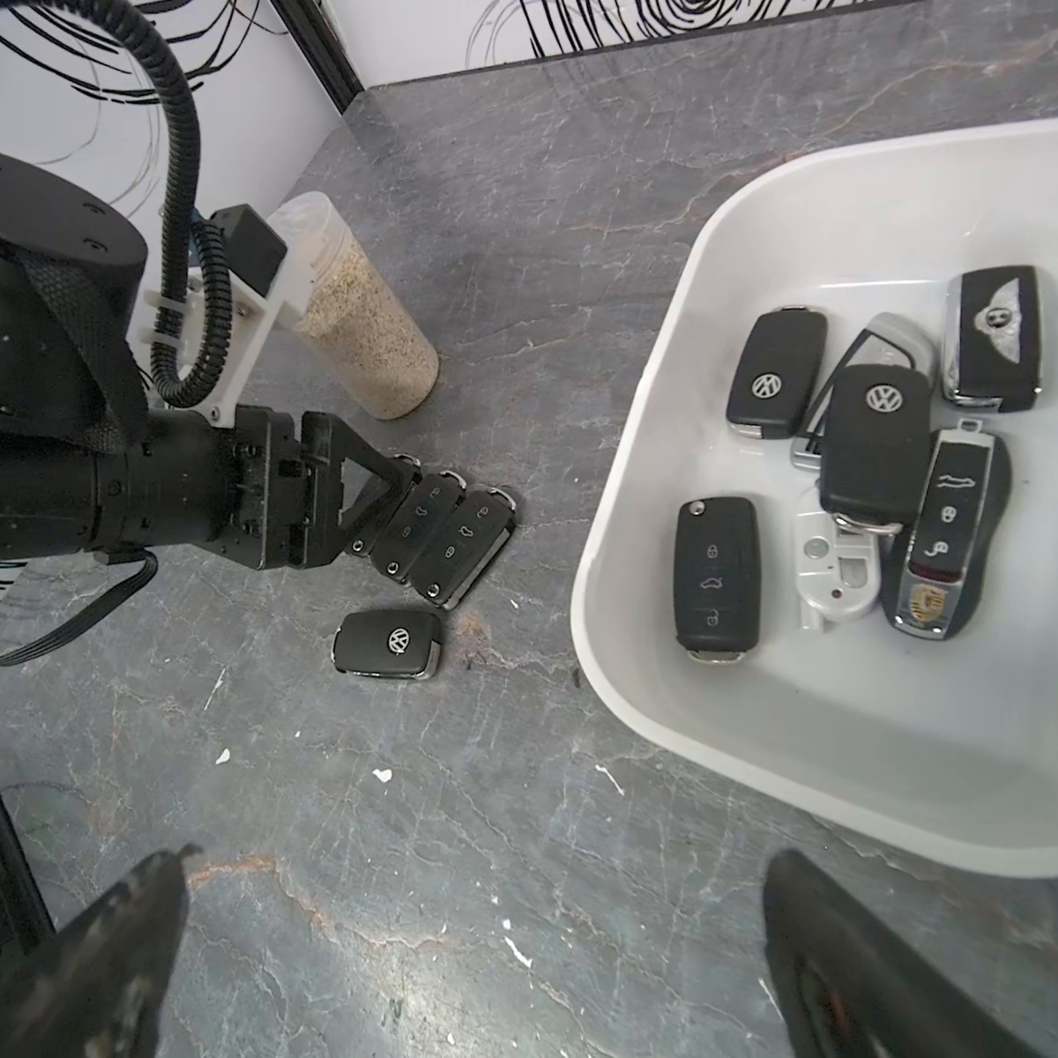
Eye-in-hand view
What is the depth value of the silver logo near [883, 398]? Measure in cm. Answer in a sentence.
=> The silver logo near [883, 398] lies at roughly 23.1 centimeters from the camera.
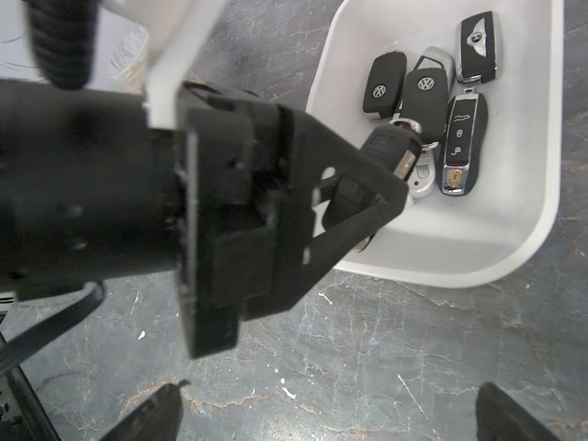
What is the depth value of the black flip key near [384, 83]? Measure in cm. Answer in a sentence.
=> The black flip key near [384, 83] lies at roughly 27.7 centimeters from the camera.
